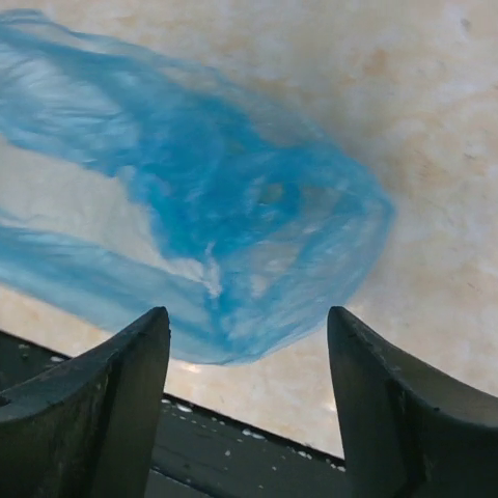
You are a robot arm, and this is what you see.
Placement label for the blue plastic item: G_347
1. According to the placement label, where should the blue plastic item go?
Location G_347
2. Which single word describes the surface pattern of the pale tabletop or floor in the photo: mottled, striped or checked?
Mottled
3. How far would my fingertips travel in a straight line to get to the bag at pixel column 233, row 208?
Close to 0.197 meters.
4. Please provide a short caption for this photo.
A crumpled, translucent blue plastic item lies on a pale surface in front of two dark gripper fingers.
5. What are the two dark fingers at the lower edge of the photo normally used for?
Gripping and picking up objects
